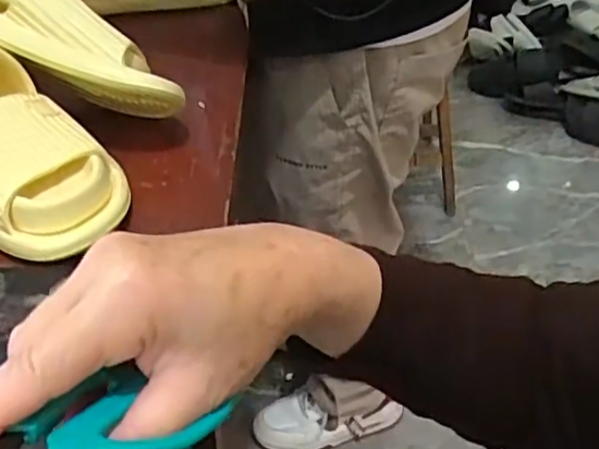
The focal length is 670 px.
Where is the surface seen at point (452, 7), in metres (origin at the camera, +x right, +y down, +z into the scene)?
(0.163, -0.232, 0.721)

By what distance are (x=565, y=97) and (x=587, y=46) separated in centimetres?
25.5

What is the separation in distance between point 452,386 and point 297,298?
13.7 cm

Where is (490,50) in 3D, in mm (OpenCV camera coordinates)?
(683, -622, 2428)

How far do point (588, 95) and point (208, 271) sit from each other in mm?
2333

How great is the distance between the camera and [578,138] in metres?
2.217

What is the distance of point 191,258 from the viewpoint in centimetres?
23.6

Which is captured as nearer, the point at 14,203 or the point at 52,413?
the point at 52,413

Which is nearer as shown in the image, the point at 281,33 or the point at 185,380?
the point at 185,380

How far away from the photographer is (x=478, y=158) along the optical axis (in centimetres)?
213.3

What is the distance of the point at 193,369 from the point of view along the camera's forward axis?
9.11 inches

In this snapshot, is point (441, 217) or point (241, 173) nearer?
point (241, 173)

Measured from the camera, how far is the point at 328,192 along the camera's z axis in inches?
31.14

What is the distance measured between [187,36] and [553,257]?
4.416 feet

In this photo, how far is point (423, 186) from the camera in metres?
1.961

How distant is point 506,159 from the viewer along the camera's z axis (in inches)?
85.54

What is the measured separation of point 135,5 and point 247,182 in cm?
23.7

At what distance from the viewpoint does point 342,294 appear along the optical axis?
27.8 centimetres

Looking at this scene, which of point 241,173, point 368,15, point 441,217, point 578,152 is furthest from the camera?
point 578,152

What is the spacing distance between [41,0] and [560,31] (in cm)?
233.9

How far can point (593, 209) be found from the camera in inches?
78.28

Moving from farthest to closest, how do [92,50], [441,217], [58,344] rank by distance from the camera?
1. [441,217]
2. [92,50]
3. [58,344]

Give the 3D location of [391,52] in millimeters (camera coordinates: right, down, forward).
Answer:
(93, -173, 679)
